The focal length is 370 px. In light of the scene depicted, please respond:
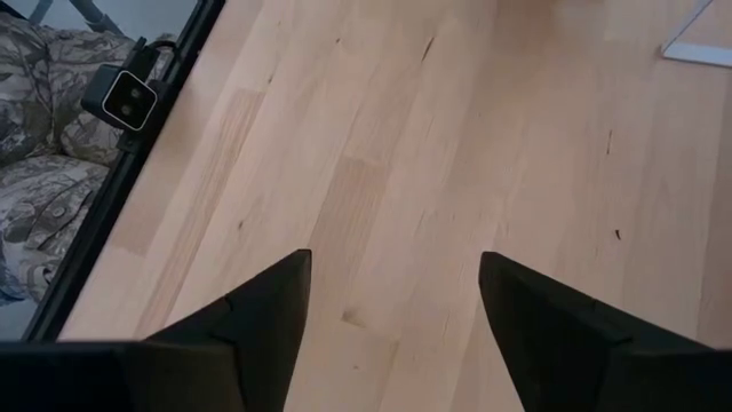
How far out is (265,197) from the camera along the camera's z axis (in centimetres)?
32.8

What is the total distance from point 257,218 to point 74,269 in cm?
17.6

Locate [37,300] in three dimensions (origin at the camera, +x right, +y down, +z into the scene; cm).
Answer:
(-45.2, 13.1, 50.8)

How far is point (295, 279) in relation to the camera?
0.087 meters

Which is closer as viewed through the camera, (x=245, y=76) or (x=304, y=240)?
(x=304, y=240)

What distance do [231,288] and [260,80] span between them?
200 mm

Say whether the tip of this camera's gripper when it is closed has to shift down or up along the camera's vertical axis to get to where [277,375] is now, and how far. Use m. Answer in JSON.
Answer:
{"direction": "down", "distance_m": 0.018}

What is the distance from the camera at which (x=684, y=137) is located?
28.5 centimetres

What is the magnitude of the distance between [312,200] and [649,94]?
29.0 centimetres

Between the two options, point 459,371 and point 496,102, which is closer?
point 459,371

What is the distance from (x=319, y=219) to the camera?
0.315m

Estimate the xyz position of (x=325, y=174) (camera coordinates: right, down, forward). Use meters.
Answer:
(-0.035, -0.027, 0.325)

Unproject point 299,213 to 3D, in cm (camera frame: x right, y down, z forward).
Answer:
(-5.6, 0.7, 31.9)

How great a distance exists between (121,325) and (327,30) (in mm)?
331

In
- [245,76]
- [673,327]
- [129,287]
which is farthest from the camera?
[245,76]

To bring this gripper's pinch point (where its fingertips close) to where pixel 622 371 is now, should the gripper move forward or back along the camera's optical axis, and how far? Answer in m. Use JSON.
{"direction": "back", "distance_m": 0.053}

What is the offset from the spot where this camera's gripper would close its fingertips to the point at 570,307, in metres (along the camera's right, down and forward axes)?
(0.030, 0.001, -0.037)

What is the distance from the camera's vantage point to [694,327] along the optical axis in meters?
0.251

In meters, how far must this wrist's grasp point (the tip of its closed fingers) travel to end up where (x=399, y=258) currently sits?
0.188

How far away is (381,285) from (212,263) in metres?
0.148

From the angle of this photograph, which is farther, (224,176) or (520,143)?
(224,176)

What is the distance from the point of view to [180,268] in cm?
32.3

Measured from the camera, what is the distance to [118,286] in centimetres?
32.8

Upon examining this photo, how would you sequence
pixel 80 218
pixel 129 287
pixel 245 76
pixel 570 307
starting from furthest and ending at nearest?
pixel 80 218
pixel 245 76
pixel 129 287
pixel 570 307

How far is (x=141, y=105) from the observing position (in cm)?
34.6

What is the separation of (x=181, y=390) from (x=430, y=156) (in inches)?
11.36

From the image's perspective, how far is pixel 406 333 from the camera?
279mm
